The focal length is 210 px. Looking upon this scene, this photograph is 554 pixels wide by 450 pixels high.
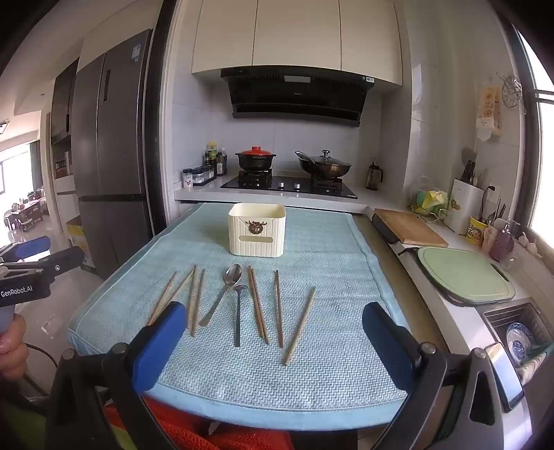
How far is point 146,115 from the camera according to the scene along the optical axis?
818 millimetres

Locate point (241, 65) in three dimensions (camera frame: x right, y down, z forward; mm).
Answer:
(-183, -983, 892)

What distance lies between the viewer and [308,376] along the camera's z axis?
0.293m

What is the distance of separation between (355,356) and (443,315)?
0.230 metres

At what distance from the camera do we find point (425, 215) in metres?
0.879

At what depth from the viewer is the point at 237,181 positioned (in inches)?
49.85

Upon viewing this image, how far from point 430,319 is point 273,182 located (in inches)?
43.05

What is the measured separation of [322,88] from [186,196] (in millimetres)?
1051

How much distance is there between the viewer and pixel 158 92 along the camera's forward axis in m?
0.760

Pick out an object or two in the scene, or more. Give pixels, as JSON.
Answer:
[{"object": "sink", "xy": [539, 325]}]

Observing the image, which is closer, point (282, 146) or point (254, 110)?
point (254, 110)

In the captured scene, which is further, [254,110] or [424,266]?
[254,110]

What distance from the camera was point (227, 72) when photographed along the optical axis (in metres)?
0.922

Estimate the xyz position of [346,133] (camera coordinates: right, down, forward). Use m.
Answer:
(0.526, -0.766, 1.333)

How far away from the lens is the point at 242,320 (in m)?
0.401

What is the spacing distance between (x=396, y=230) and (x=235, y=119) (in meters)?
1.322

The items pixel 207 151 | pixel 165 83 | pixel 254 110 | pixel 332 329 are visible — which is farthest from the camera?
pixel 207 151

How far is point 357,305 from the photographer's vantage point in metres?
0.450
